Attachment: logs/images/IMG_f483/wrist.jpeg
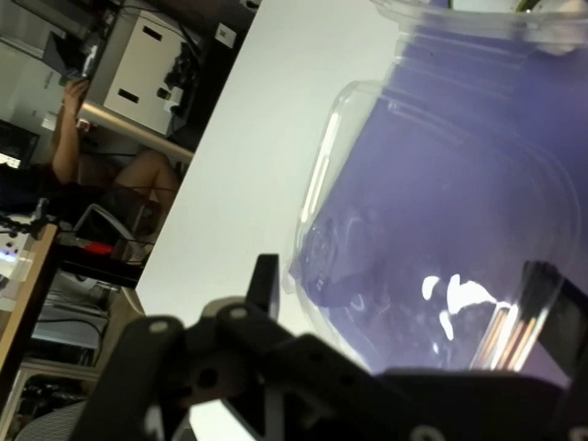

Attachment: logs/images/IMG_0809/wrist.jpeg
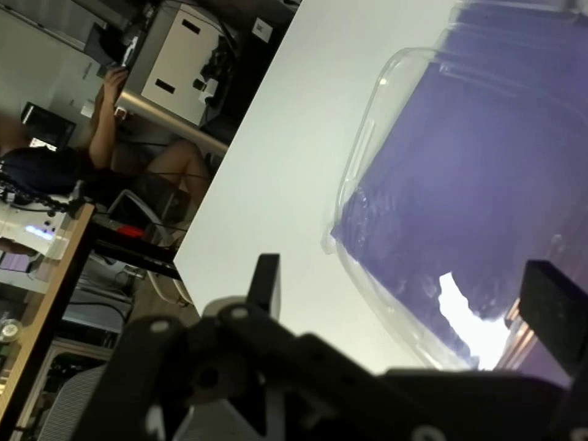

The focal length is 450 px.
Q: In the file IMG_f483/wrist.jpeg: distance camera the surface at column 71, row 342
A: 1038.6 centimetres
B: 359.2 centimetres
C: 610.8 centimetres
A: B
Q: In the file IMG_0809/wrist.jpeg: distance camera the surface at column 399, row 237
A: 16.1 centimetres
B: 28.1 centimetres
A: B
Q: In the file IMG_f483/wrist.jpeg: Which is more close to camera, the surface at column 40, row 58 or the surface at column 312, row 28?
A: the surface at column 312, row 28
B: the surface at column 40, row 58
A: A
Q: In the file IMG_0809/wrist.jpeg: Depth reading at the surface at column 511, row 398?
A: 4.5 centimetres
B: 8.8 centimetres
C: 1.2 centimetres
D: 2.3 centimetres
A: B
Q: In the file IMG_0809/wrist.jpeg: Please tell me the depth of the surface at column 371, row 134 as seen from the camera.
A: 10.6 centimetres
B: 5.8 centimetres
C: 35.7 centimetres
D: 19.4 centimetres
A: C
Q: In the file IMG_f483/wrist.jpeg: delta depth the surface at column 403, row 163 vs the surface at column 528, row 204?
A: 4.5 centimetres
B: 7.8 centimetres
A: B
